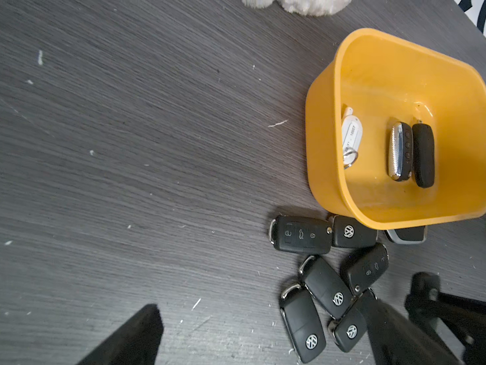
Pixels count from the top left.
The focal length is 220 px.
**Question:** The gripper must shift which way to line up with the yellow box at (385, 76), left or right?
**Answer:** For the yellow box at (385, 76), it's right.

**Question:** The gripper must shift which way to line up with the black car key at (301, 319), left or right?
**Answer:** For the black car key at (301, 319), it's right.

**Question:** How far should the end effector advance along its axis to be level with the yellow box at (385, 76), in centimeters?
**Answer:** 23.2 cm along the approach axis.

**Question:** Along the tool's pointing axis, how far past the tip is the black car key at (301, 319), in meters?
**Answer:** About 0.075 m, forward only.

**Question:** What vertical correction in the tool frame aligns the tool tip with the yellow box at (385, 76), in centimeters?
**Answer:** In the gripper's own frame, the vertical correction needed to align with the yellow box at (385, 76) is 8.4 cm up.

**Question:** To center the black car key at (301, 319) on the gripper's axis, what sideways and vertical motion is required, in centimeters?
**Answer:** The gripper should go 3.8 cm right and 10.9 cm down.

